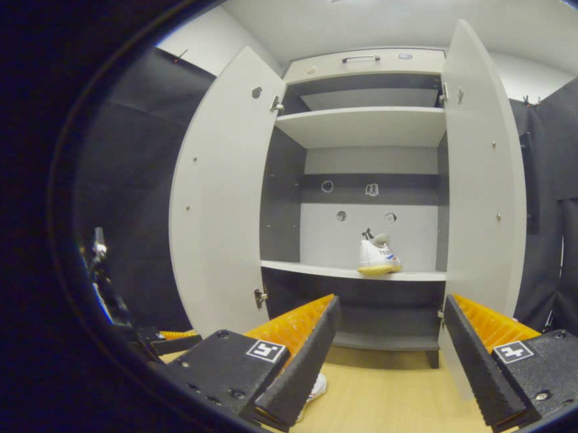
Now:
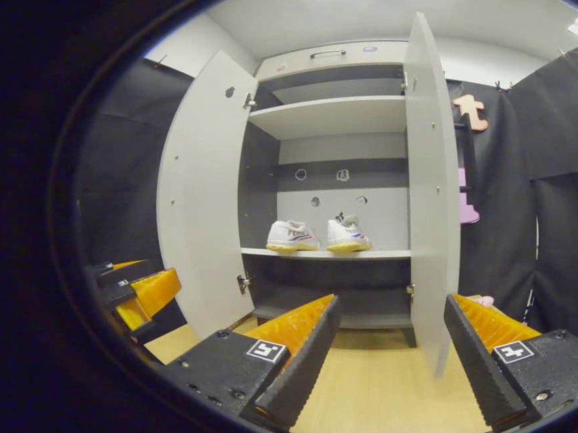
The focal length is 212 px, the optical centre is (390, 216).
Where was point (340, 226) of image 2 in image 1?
[373, 247]
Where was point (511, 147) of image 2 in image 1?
[540, 165]
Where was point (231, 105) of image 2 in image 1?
[258, 107]
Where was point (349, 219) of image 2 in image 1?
[381, 238]
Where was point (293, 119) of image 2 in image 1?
[323, 127]
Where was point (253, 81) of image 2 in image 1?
[281, 83]
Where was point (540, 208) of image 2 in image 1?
[566, 229]
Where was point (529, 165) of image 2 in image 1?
[557, 183]
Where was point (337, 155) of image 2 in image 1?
[367, 167]
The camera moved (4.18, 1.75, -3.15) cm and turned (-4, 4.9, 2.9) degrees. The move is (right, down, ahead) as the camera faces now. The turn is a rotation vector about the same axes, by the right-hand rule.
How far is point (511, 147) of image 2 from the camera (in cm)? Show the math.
In image 1: (540, 165)
Lens distortion: too large to triangulate
Depth ~ 98.4 cm
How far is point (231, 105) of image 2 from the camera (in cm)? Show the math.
In image 1: (258, 107)
Lens distortion: too large to triangulate
Depth ~ 36.4 cm
